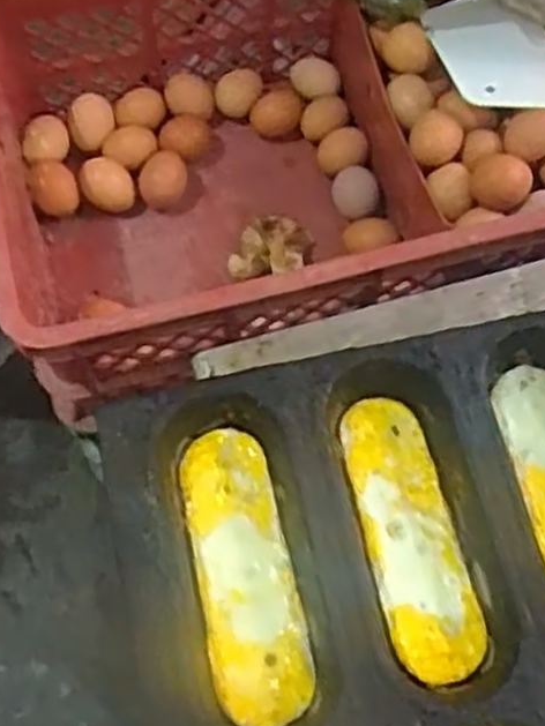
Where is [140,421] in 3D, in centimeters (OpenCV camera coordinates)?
(-7.3, 3.2, 49.7)

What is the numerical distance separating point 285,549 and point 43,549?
856 mm

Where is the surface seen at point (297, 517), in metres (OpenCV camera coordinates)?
(0.014, 0.086, 0.502)

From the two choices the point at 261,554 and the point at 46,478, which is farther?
the point at 46,478

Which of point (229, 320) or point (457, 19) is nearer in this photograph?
point (229, 320)

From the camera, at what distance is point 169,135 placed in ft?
2.699

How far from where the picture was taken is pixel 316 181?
825 mm

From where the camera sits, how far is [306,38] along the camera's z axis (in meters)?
0.869

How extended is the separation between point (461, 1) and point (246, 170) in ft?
0.804

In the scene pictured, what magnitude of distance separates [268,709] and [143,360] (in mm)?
289

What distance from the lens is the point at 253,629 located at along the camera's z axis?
48.8 centimetres

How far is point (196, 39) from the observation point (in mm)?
818

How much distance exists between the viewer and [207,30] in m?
0.806

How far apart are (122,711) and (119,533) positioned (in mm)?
774

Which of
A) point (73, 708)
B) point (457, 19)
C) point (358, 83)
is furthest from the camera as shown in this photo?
point (73, 708)

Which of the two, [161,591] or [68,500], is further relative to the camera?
[68,500]

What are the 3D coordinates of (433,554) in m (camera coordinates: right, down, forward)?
(0.090, 0.107, 0.500)

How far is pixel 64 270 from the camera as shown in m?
0.825

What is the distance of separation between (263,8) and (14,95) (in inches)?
9.38

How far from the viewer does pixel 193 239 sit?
82.7 centimetres

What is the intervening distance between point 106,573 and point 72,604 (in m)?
0.060

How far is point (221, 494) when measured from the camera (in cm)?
51.6

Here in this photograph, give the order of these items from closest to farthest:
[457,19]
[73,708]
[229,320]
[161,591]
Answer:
[161,591] < [229,320] < [457,19] < [73,708]
